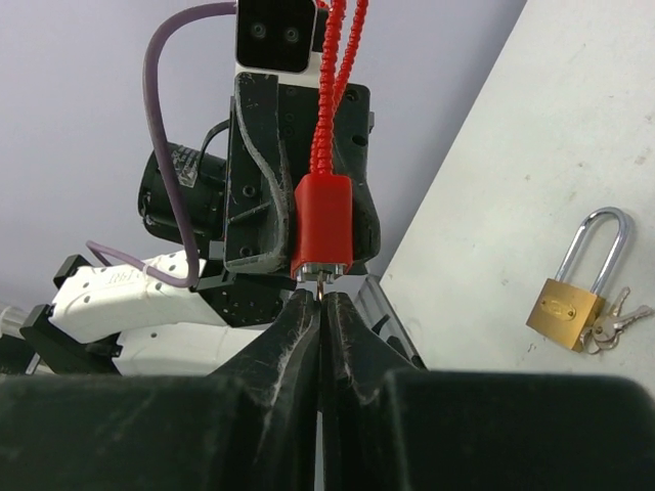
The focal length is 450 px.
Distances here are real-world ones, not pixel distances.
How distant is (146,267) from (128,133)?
35.2 cm

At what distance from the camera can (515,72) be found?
0.593m

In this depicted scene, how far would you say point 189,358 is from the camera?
474 millimetres

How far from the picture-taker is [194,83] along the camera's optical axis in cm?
65.9

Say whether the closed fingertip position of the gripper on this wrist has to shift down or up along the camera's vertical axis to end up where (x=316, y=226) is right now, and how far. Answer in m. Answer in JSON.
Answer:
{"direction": "up", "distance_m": 0.024}

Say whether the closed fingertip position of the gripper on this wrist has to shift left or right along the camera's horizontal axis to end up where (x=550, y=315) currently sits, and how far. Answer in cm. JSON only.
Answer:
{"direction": "right", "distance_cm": 18.4}

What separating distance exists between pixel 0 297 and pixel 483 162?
779 millimetres

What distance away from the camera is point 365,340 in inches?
3.86

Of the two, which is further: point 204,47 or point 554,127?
point 204,47

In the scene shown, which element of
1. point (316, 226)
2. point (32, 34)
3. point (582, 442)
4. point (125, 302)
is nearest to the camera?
point (582, 442)

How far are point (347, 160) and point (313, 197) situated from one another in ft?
0.217

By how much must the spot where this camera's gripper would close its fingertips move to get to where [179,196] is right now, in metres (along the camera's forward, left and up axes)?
(0.130, 0.091, 0.049)

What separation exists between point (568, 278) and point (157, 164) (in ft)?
1.105

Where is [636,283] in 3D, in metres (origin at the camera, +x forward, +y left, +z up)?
(0.314, -0.221, -0.027)

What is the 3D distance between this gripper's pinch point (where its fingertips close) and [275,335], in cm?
4.9

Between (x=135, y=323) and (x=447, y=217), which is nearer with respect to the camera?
(x=135, y=323)

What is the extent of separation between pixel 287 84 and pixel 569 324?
0.274 meters

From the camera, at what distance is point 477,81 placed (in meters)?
0.707

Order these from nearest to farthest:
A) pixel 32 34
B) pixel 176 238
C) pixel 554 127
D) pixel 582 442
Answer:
1. pixel 582 442
2. pixel 176 238
3. pixel 554 127
4. pixel 32 34

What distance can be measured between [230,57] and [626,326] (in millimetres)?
595

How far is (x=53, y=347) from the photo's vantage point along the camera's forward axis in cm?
43.5

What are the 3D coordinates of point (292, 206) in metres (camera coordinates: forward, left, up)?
(0.155, 0.012, 0.014)

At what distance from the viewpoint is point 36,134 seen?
0.649 metres

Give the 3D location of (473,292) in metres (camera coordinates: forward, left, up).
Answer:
(0.495, -0.163, -0.052)

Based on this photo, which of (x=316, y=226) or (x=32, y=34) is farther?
(x=32, y=34)

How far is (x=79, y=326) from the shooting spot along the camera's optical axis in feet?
1.414

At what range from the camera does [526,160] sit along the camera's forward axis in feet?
1.620
